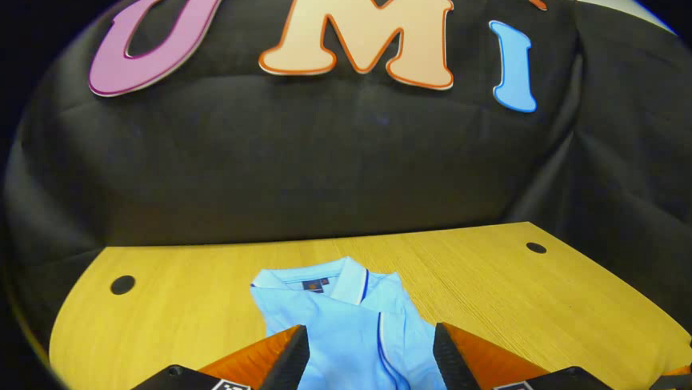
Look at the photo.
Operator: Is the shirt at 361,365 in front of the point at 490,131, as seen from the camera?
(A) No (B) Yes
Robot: B
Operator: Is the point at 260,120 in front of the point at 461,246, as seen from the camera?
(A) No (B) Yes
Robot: B
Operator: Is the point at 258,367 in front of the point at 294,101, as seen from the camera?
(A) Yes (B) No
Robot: A
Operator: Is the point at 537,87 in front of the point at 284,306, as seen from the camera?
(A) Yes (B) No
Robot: B
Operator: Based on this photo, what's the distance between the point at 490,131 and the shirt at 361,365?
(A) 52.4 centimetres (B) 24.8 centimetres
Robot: A
